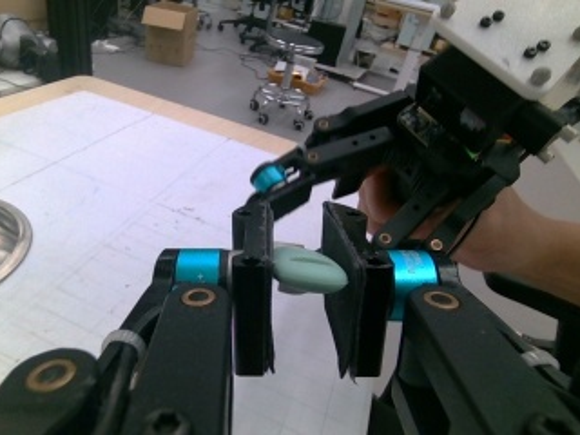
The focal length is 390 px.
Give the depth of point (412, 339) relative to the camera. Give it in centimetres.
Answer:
Around 7.3 centimetres.
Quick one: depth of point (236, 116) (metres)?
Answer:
Maybe 2.275 metres.
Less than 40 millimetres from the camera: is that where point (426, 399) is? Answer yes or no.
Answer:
no
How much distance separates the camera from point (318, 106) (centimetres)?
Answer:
Roughly 272.5 centimetres from the viewpoint.
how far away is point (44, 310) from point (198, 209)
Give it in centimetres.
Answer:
It comes to 17.8 centimetres.
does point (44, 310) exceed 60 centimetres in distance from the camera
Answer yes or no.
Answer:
no
